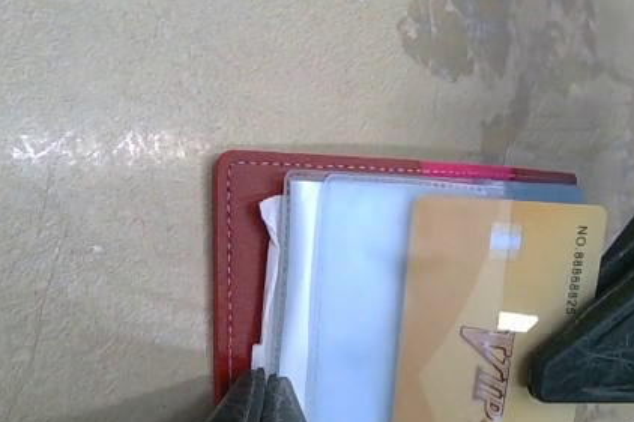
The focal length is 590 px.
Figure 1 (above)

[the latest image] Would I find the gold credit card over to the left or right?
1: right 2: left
1
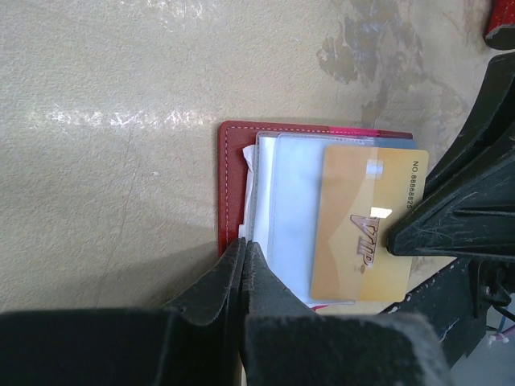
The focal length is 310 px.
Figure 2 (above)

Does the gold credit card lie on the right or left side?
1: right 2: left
1
